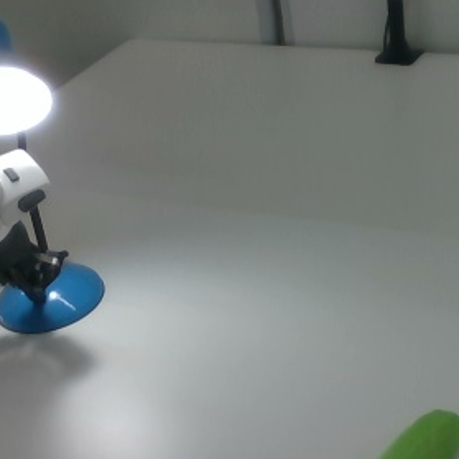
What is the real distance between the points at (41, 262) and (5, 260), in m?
0.06
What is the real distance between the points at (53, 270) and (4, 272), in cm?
6.4
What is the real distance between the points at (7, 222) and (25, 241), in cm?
6.4
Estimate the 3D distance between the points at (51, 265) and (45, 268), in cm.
1.2
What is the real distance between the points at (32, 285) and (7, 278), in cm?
3.3
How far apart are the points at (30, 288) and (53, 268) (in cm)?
7.3
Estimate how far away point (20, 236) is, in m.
1.12
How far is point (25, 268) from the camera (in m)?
1.17
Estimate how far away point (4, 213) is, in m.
1.06
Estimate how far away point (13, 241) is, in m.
1.11
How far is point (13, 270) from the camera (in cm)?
116.0
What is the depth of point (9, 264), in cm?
112.5
